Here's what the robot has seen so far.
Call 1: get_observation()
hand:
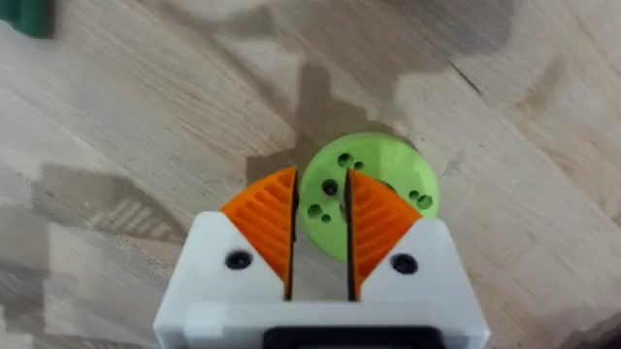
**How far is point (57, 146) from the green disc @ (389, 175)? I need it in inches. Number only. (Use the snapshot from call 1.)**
8.1

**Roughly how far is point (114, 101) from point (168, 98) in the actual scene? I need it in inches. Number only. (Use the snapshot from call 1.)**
1.3

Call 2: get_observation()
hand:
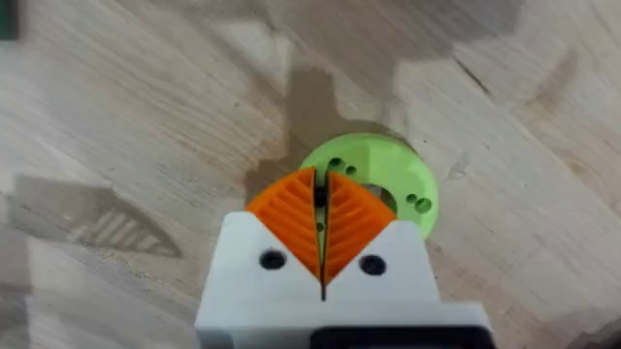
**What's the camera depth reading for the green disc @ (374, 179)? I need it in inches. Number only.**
7.8

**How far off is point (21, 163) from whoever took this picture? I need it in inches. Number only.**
8.0

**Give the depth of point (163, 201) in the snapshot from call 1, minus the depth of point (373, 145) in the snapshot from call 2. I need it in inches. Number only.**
1.6

